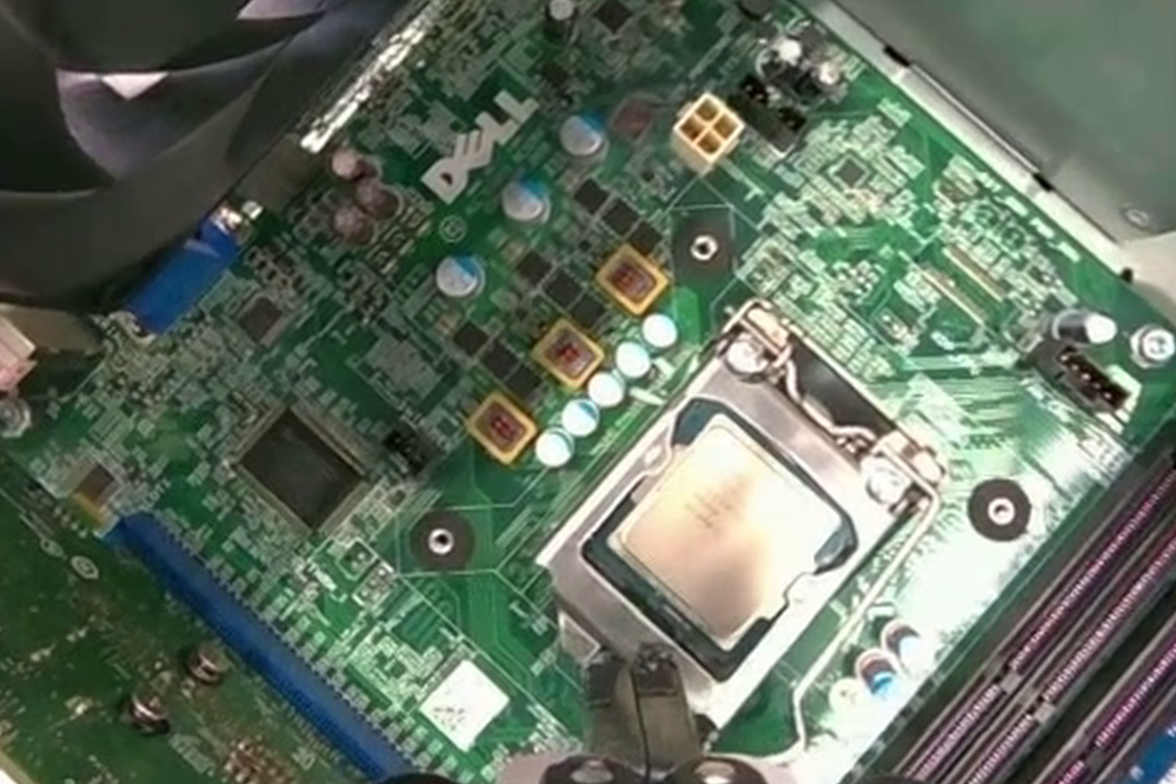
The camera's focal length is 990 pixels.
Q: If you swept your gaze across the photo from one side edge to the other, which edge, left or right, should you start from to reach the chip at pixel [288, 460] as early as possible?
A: Left.
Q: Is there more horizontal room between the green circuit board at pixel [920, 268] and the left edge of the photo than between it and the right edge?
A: Yes.
